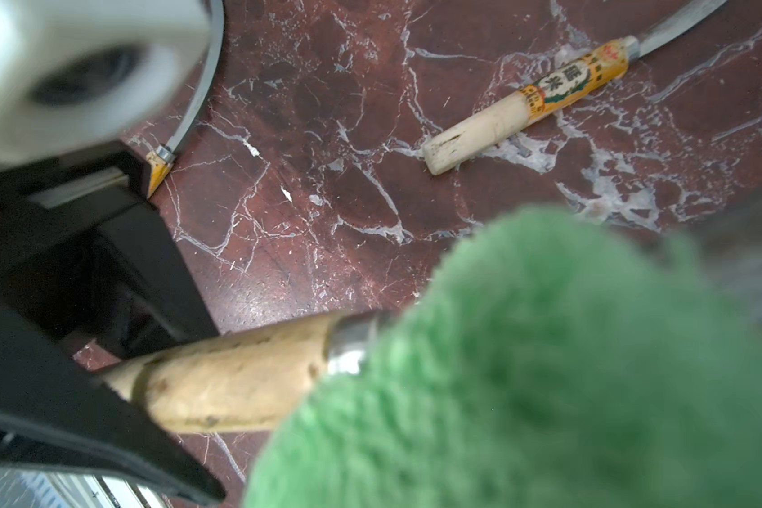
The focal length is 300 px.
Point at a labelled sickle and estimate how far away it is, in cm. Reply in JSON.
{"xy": [522, 108], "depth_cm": 19.8}
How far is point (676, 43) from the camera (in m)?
0.20
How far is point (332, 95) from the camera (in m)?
0.26
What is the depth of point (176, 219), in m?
0.30
